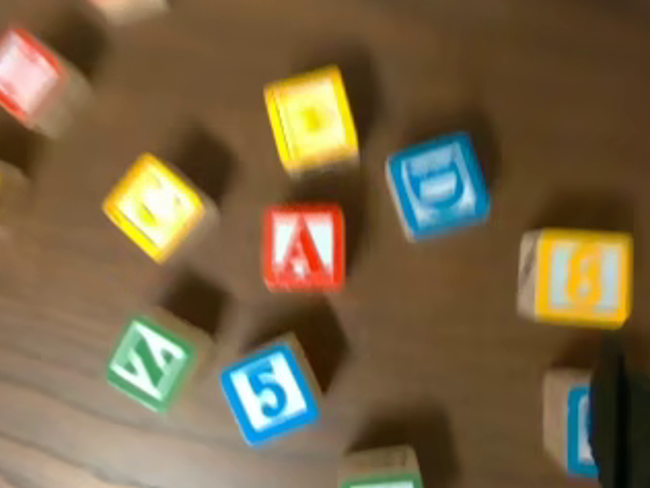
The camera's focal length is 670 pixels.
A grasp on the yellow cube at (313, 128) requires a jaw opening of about 29 mm.
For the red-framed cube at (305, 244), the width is 30 mm.
